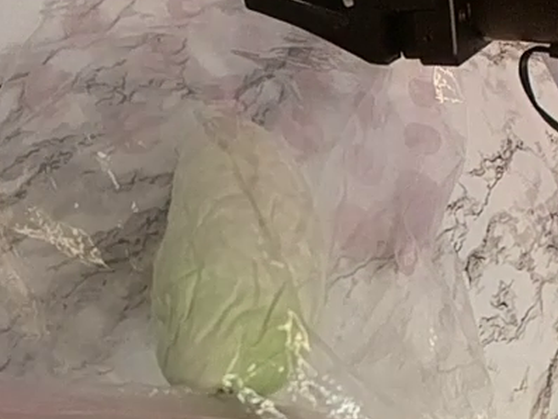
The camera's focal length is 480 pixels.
Q1. Kindly provide the distance between pixel (551, 300) and pixel (103, 411).
1) 33.4 cm 2) 20.1 cm 3) 12.2 cm
A1. 1

Q2. Kindly provide the distance between pixel (356, 28) and pixel (100, 113).
1) 6.1 cm 2) 11.3 cm 3) 3.2 cm
A2. 2

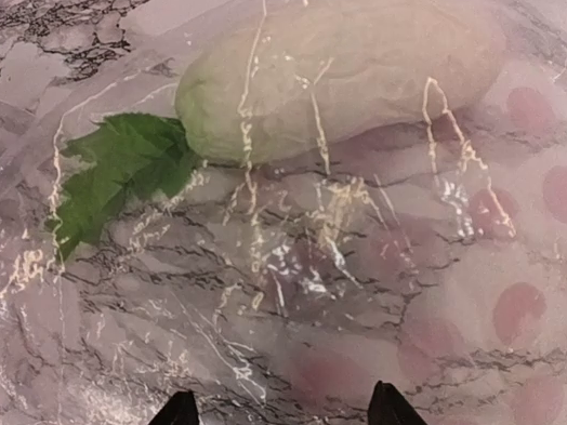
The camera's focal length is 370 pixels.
Q3. Kindly provide the distance between pixel (86, 182) and pixel (216, 222).
1) 5.2 cm 2) 3.2 cm
A3. 1

Q4. Kindly provide the distance between pixel (263, 341) and pixel (322, 284).
1) 4.7 cm 2) 3.0 cm
A4. 2

